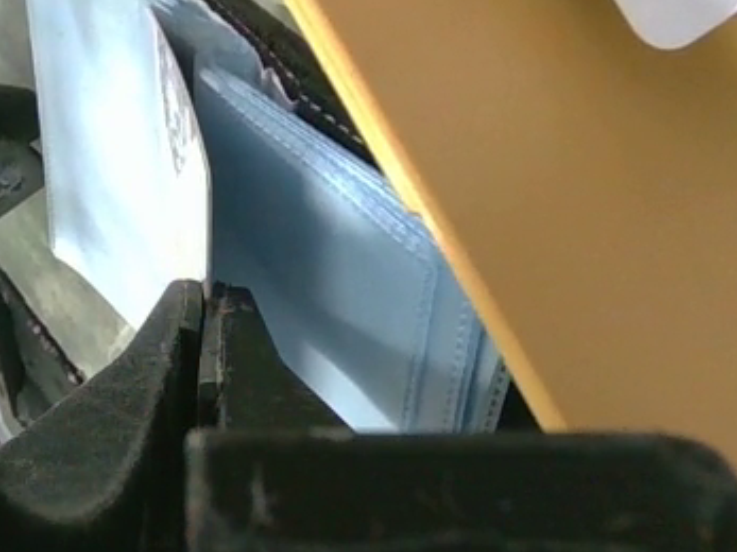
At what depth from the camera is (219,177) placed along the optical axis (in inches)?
6.23

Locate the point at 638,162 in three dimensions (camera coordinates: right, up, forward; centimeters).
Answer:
(1.9, 0.8, 6.7)

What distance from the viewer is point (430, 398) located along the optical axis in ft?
0.45

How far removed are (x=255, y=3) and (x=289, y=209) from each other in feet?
0.11

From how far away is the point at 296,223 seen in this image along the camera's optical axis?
5.78 inches

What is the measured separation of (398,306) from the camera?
13.4 cm

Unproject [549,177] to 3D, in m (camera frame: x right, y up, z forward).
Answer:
(0.012, 0.007, 0.064)

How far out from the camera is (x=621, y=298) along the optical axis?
0.06 metres

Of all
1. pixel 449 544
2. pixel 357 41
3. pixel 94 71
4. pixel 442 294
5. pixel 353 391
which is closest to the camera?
pixel 449 544

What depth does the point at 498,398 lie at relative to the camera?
0.12m

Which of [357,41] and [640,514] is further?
[357,41]

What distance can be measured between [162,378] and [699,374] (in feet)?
0.18

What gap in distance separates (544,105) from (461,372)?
0.07 meters

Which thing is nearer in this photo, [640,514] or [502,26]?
[640,514]

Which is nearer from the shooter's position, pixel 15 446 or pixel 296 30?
pixel 15 446

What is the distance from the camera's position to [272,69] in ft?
0.45

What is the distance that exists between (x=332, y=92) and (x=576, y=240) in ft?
0.24

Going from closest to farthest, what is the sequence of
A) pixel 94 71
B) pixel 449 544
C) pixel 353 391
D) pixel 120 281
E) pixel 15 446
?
pixel 449 544, pixel 15 446, pixel 353 391, pixel 94 71, pixel 120 281

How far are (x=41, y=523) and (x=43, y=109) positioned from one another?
0.600 feet

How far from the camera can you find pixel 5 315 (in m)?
0.38

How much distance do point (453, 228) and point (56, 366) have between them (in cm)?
31.5

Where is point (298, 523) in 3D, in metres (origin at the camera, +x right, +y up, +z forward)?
(-0.003, -0.008, 0.033)

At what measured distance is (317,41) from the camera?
61mm
